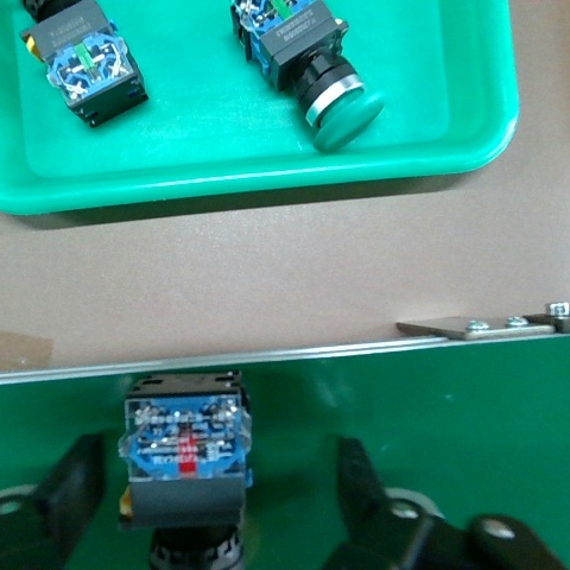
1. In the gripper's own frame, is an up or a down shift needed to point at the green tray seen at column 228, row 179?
up
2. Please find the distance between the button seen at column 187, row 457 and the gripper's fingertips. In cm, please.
4.2 centimeters
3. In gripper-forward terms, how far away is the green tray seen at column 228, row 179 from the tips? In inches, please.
2.0 inches
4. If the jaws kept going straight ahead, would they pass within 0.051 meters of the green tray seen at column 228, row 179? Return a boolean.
false
